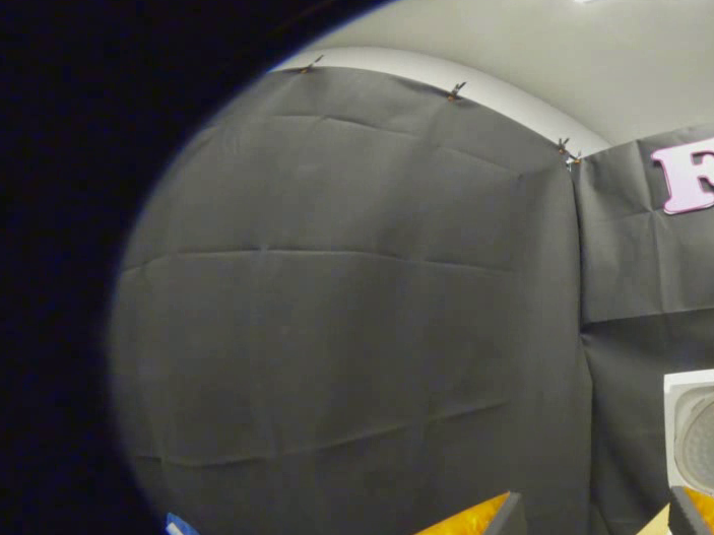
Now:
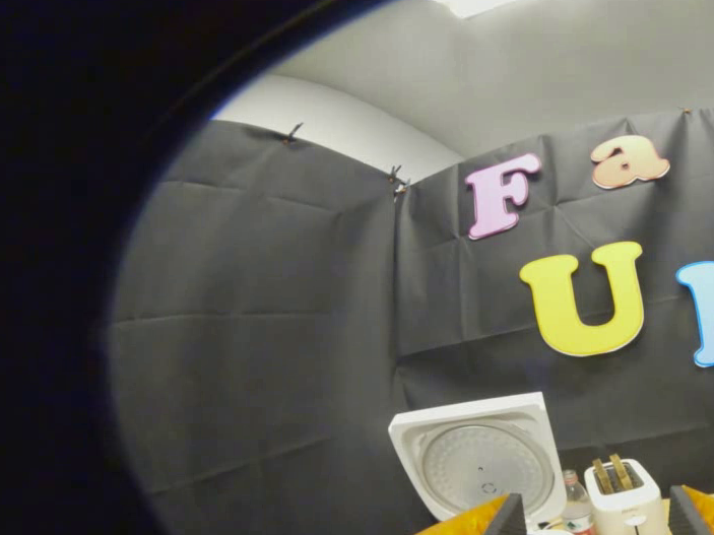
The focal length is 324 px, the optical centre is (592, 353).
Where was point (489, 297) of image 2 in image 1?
[691, 272]
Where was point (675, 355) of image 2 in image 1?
out of view
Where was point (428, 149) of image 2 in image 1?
[577, 130]
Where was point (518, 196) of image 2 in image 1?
[713, 177]
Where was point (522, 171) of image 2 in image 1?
[712, 153]
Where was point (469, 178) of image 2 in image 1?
[655, 155]
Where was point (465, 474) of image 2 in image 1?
out of view
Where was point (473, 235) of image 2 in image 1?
[669, 209]
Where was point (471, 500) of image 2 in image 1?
out of view
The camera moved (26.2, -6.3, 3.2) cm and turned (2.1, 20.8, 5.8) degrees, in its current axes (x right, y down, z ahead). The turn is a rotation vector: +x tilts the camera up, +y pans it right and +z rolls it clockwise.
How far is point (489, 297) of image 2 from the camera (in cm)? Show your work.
In image 1: (691, 272)
Lens distortion: too large to triangulate
Depth: about 100.2 cm
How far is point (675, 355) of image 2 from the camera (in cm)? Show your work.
In image 1: out of view, so can't triangulate
Depth: about 88.5 cm
